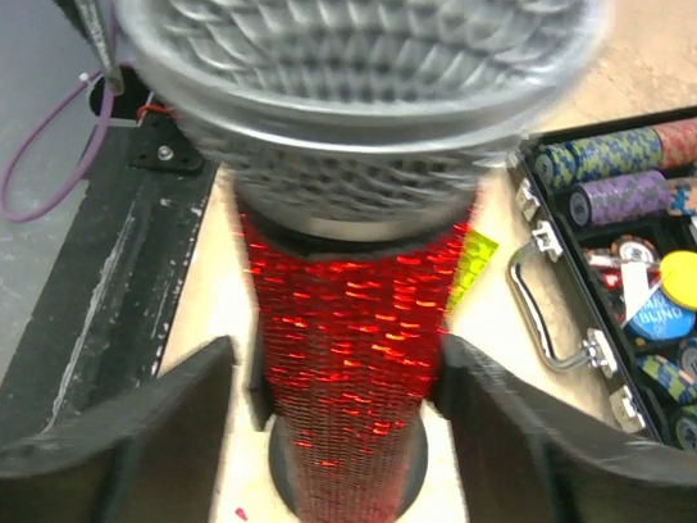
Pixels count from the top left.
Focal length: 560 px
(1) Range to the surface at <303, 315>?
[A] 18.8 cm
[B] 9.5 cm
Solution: B
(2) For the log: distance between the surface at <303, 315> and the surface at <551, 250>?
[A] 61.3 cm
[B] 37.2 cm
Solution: B
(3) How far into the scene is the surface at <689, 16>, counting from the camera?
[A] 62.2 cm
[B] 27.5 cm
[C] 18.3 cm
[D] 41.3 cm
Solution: A
